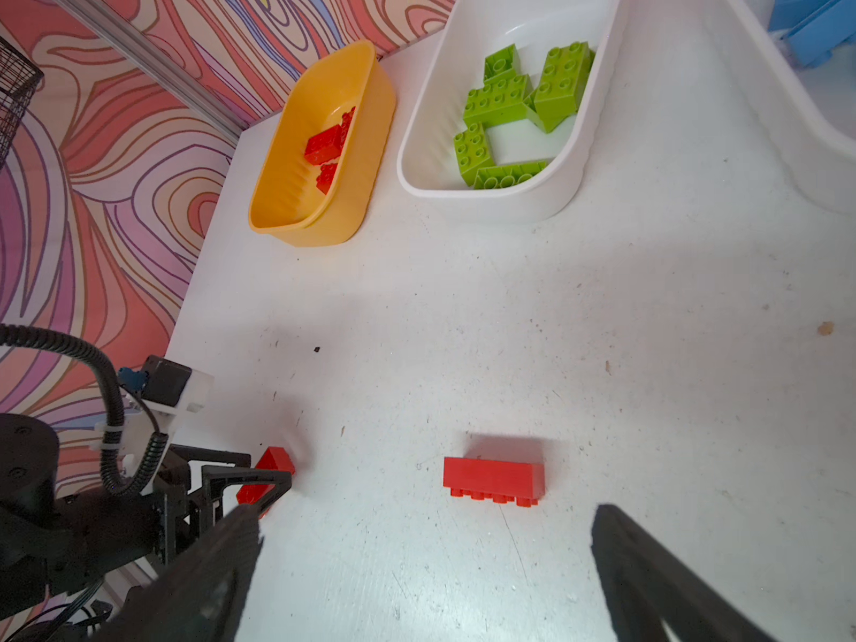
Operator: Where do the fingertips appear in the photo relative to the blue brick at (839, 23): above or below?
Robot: In the photo, the fingertips are below the blue brick at (839, 23).
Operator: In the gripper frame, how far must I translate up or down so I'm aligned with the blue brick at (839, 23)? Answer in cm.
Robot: The gripper should go 13.6 centimeters up.
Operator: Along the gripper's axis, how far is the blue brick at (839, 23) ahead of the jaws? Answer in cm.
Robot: 19.1 centimeters.
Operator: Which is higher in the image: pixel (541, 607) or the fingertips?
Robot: The fingertips are higher in the image.
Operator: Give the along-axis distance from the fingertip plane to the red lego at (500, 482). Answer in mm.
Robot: Around 103 millimeters forward.
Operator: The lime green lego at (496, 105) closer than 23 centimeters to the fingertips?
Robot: no
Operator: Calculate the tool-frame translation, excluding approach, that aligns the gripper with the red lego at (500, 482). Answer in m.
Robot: Move 0.054 meters right and 0.108 meters down.
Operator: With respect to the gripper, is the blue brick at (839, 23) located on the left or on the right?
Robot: I'm going with right.
